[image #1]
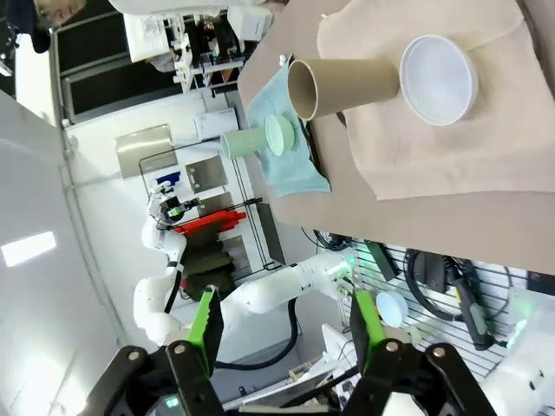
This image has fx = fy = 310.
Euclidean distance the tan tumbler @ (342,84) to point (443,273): 0.5m.
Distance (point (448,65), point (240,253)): 4.5m.
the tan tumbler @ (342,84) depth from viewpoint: 0.4m.
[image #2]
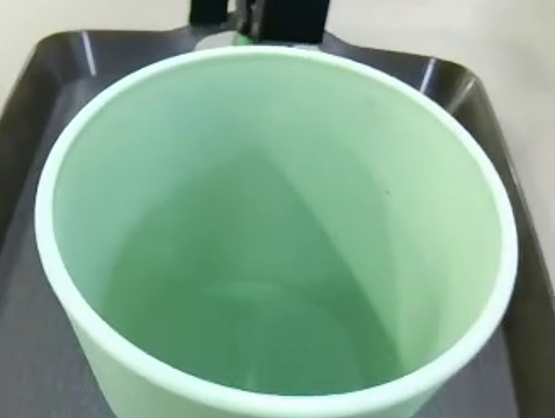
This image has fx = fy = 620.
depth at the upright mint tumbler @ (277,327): 0.2m.
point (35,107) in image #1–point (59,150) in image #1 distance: 0.7m.
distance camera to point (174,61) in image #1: 3.3m.
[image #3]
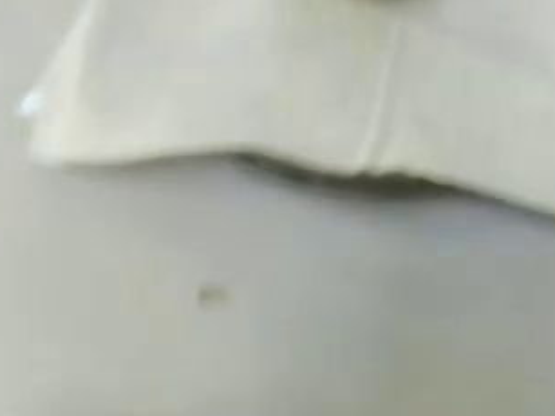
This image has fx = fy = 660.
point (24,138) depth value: 0.4m.
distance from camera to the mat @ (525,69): 0.3m.
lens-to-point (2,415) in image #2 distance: 0.2m.
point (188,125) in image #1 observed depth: 4.2m.
